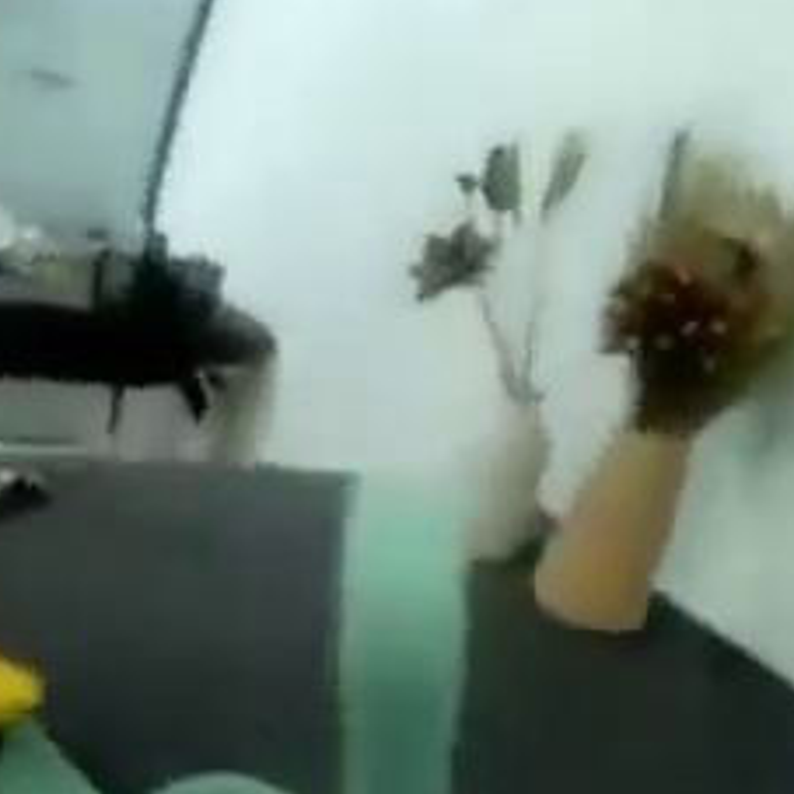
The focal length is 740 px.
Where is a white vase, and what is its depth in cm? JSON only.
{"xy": [512, 459], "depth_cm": 53.5}
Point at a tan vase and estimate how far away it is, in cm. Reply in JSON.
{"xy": [596, 568], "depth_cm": 47.1}
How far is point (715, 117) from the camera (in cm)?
54.7
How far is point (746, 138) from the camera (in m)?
0.520
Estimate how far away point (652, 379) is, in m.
0.442
